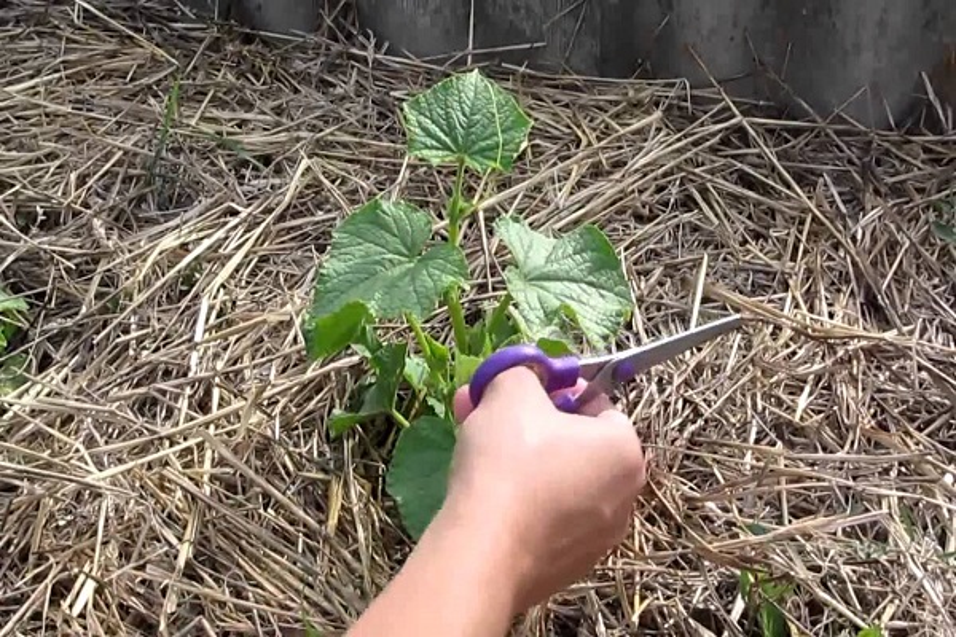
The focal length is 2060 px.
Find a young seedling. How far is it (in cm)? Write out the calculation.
Location: (440, 277)
Edge pixels: (405, 526), (507, 93)
Span in the image = √((507 - 405)² + (526 - 93)²) = 445 px
Real span ≈ 27.3 cm
Distance from the camera = focal length · real span / span in the image = 2060 · 27.3 / 445 = 126.4 cm
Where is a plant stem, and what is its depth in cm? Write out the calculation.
Location: (456, 206)
Edge pixels: (451, 244), (461, 161)
Span in the image = √((461 - 451)² + (244 - 161)²) = 84 px
Real span ≈ 5.1 cm
Distance from the camera = focal length · real span / span in the image = 2060 · 5.1 / 84 = 125.1 cm
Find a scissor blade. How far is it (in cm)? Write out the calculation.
Location: (669, 347)
Edge pixels: (607, 379), (741, 319)
Span in the image = √((741 - 607)² + (379 - 319)²) = 147 px
Real span ≈ 8.6 cm
Distance from the camera = focal length · real span / span in the image = 2060 · 8.6 / 147 = 120.5 cm
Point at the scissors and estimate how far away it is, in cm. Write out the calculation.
Location: (593, 365)
Edge pixels: (469, 387), (740, 324)
Span in the image = √((740 - 469)² + (387 - 324)²) = 278 px
Real span ≈ 16.1 cm
Distance from the camera = focal length · real span / span in the image = 2060 · 16.1 / 278 = 119.3 cm
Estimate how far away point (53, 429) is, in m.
1.35
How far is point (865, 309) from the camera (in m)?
1.43
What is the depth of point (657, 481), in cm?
129.7
